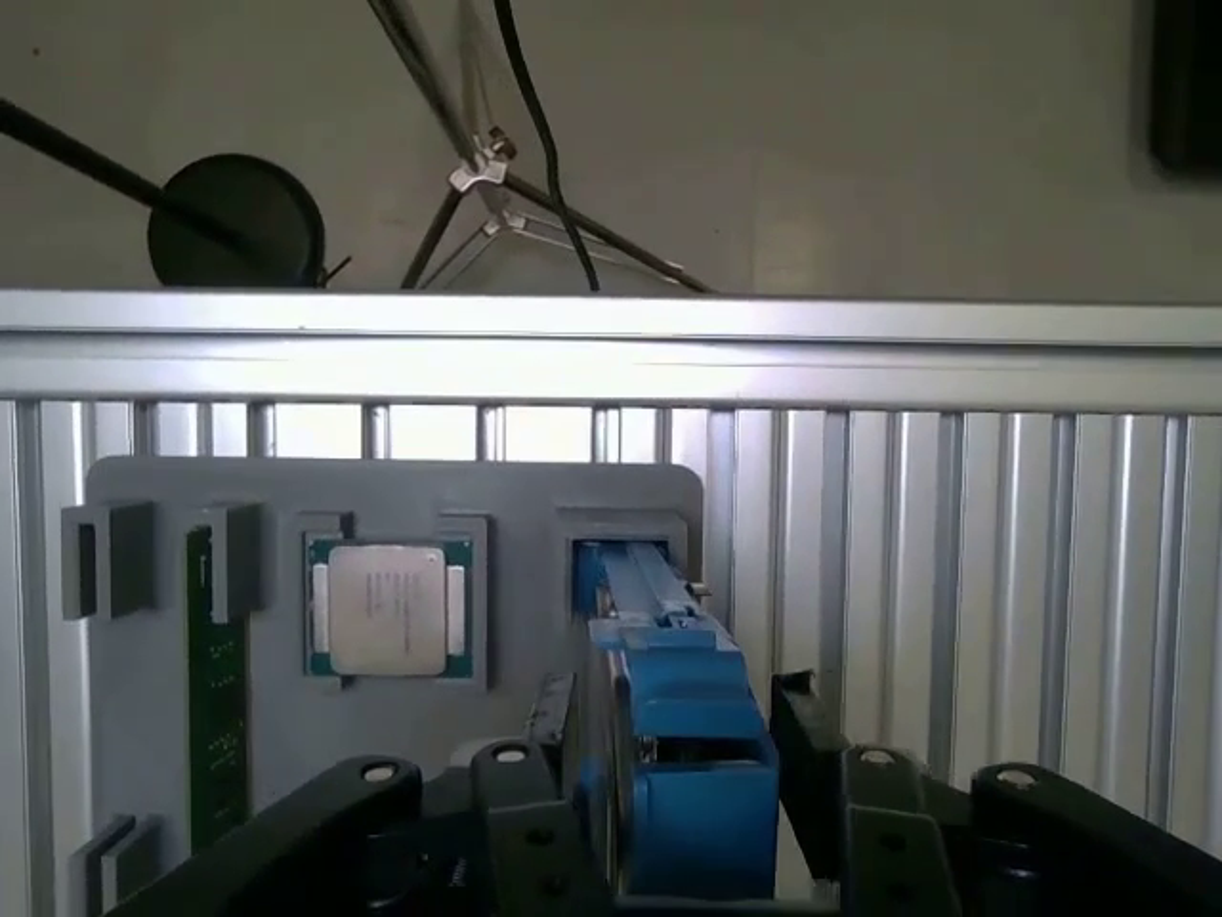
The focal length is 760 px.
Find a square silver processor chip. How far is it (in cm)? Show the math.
Pixel: (384, 587)
Edge pixels: (386, 545), (386, 675)
Span in the image = 675 - 545 = 130 px
Physical span ~ 4.2 cm
Depth = focal length * physical span / span in the image = 760 * 4.2 / 130 = 24.6 cm
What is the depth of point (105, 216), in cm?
104.2
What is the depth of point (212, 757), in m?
0.239
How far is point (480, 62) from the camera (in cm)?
105.6
